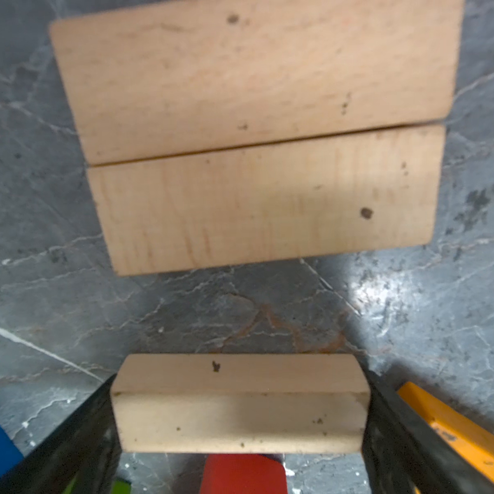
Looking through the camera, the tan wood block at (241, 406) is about 8.0 cm away.
